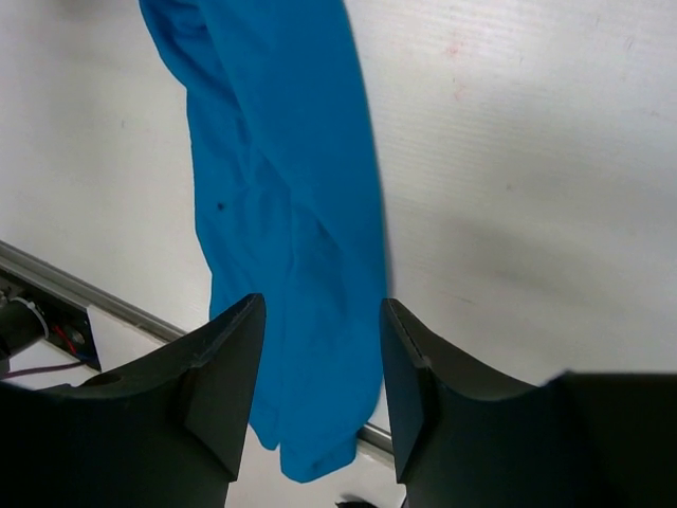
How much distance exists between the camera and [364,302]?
0.302m

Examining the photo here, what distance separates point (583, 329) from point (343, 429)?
0.678ft

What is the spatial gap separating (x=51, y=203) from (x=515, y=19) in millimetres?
465

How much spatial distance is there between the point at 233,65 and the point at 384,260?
155mm

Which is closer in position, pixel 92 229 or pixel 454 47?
pixel 454 47

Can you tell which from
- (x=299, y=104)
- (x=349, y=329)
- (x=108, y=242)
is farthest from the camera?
(x=108, y=242)

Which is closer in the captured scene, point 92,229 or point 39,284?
point 92,229

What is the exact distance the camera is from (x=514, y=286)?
0.255 metres

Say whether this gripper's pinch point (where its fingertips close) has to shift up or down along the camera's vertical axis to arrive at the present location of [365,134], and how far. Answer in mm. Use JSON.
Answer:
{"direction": "up", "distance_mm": 92}

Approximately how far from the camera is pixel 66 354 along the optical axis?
58.0 centimetres

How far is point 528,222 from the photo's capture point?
0.234 metres

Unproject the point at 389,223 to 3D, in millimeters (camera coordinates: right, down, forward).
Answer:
(34, -24, 273)

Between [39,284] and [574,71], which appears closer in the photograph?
[574,71]

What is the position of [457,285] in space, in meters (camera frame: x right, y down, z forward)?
(0.078, 0.016, 0.271)

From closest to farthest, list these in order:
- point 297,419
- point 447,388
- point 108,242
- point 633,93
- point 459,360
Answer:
point 447,388
point 459,360
point 633,93
point 297,419
point 108,242

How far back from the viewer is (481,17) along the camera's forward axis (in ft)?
0.658

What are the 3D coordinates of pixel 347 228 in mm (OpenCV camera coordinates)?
(6, -21, 273)

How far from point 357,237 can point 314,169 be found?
5.2cm

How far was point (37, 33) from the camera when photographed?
333 millimetres

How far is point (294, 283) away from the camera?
30.4 centimetres

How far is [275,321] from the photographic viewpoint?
33.9 cm

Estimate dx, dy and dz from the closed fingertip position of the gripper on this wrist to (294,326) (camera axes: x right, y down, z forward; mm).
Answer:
(-28, 35, 175)

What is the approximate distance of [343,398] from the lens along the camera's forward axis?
34.3 centimetres

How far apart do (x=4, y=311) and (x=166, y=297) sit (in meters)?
0.270

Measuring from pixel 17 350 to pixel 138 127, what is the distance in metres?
0.376

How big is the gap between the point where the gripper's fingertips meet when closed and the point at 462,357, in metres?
0.067

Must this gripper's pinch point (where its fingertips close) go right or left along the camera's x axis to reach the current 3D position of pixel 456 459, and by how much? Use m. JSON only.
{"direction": "right", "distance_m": 0.024}
